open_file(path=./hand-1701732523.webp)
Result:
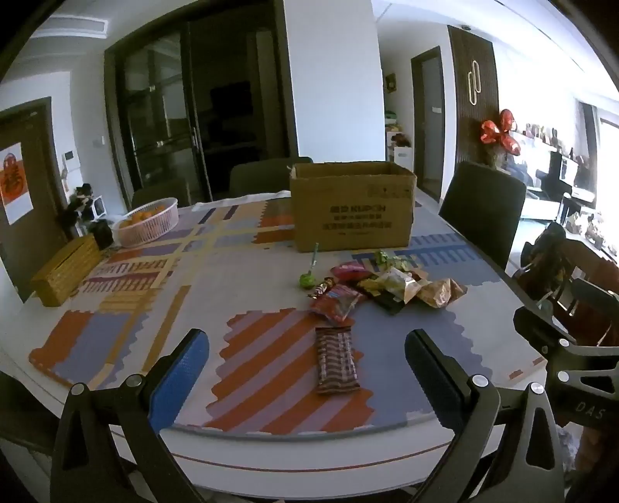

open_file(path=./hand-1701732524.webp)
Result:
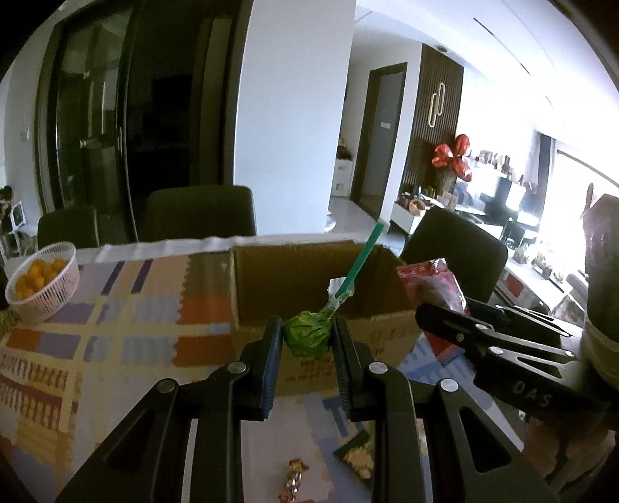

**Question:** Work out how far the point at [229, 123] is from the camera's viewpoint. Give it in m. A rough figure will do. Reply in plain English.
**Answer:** The depth is 1.08 meters.

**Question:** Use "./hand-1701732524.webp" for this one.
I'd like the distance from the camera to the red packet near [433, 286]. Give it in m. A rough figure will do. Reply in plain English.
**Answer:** Estimated at 0.14 meters.

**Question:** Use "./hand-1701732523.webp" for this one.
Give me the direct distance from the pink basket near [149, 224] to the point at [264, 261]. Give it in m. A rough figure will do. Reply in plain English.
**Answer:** 0.43 meters or so.

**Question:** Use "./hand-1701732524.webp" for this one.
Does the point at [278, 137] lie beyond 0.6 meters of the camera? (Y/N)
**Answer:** Y.

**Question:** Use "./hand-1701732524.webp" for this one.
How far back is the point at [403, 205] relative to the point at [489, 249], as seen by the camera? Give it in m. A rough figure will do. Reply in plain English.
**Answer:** That's about 1.73 meters.

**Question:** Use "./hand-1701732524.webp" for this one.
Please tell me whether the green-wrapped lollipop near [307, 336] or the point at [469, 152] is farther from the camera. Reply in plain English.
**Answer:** The point at [469, 152], by depth.

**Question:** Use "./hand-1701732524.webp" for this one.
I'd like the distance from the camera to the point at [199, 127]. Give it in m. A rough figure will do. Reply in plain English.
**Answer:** Its depth is about 1.20 meters.

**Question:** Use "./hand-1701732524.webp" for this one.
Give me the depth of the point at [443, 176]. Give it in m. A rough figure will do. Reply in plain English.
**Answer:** Close to 2.29 meters.

